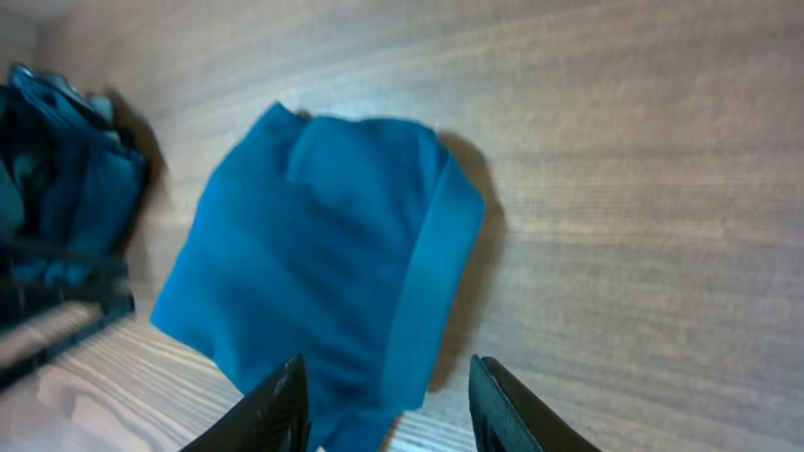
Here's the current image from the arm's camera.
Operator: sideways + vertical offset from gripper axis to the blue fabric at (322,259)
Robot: Left by 5.5 cm, down by 7.1 cm.
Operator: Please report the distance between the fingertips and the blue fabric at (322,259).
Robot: 20.3 cm.
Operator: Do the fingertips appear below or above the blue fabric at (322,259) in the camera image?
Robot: Below.
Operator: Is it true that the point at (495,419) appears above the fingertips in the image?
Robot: No.
